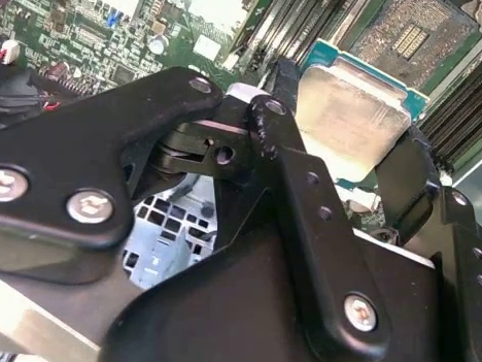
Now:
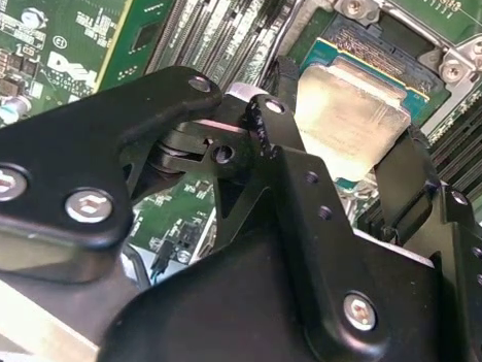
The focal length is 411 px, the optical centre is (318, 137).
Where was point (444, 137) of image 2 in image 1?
[476, 71]
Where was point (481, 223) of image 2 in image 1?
out of view
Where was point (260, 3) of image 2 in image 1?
out of view
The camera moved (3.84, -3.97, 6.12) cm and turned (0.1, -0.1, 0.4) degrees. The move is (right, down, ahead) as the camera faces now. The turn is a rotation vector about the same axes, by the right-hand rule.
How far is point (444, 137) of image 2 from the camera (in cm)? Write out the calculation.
In image 1: (476, 71)
Lens distortion: small
Without the rotation = (476, 71) rotated by (-0.1, 0.1, -0.4) degrees = (476, 71)
Parallax in y = 71 - 137 = -66 px
Pixels from centre = 71 - 137 = -66 px
Depth = (focal length * move down - pixels from centre * move ahead) / parallax = (411 * (-3.97) - (-66) * 6.12) / (-66) = (-1631.67 - (-403.92)) / (-66) = -1227.75 / (-66) = 18.6 cm
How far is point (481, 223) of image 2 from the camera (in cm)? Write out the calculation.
In image 1: out of view, so can't triangulate
Depth ~ 20.2 cm
